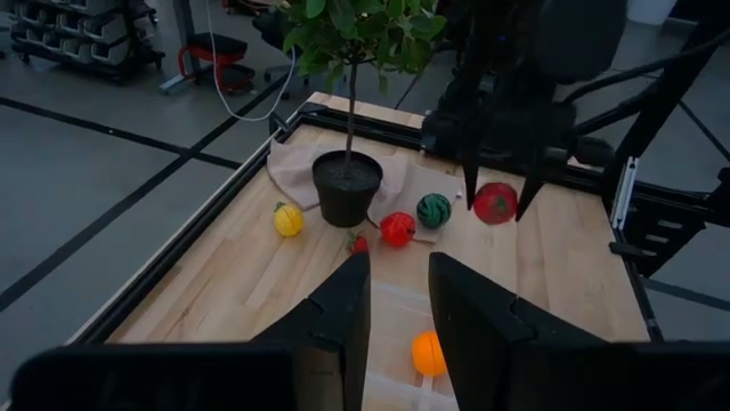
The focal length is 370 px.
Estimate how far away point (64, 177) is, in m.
1.896
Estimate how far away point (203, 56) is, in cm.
264.9
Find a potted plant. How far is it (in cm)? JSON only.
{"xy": [350, 33], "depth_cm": 39.1}
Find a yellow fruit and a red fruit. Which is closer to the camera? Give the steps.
Yellow fruit: pixel (288, 215), depth ≈ 61.4 cm
Red fruit: pixel (495, 201), depth ≈ 39.0 cm
Depths: 39.0 < 61.4
Closer to the camera: red fruit
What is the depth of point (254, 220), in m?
0.649
